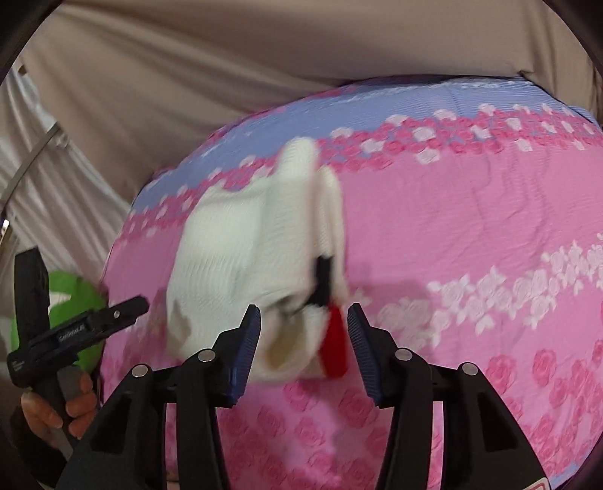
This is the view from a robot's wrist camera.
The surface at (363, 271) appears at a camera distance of 23.6 cm.
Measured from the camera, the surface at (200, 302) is 22.3 cm away.
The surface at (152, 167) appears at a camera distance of 67.1 cm.
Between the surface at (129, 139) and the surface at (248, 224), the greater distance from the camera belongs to the surface at (129, 139).
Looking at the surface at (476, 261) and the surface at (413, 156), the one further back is the surface at (413, 156).
